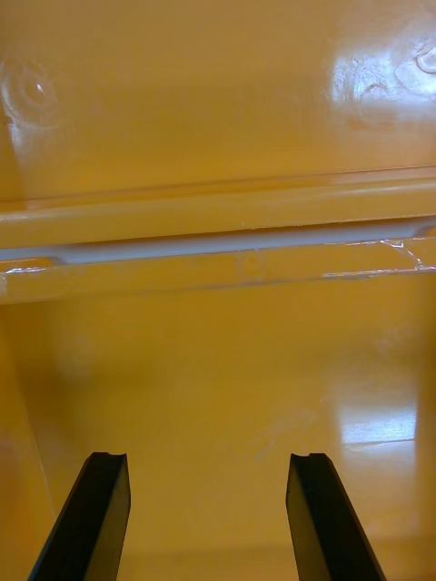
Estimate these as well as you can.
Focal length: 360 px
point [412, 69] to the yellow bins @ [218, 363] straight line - 19.8 cm
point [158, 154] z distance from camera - 19.7 cm
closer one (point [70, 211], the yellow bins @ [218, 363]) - Point [70, 211]
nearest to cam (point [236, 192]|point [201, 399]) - Point [236, 192]
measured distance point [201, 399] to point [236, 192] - 14.9 cm
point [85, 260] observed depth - 15.1 cm
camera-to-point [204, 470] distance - 25.6 cm
